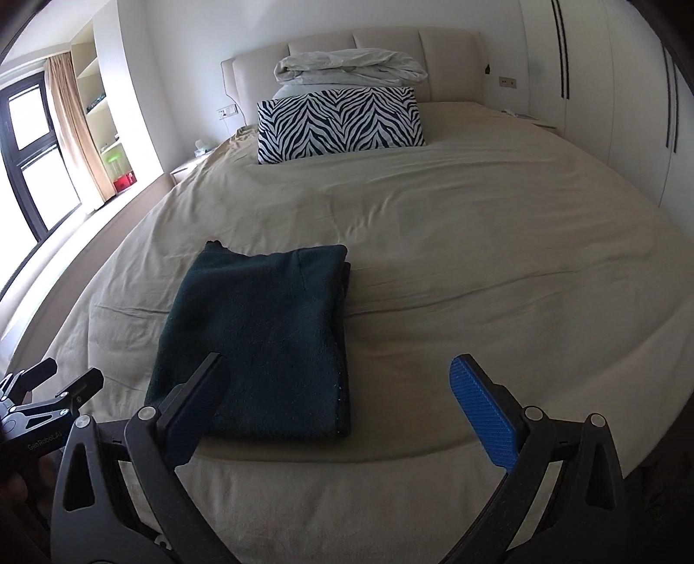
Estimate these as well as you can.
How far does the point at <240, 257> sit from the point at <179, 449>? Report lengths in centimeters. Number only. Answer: 35.5
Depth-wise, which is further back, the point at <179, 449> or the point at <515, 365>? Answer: point at <515, 365>
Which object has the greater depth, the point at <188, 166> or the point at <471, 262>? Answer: point at <188, 166>
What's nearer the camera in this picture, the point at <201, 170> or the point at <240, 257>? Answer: point at <240, 257>
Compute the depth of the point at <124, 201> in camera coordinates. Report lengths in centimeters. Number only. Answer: 134.5
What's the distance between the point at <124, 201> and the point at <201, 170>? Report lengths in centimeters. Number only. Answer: 94.2
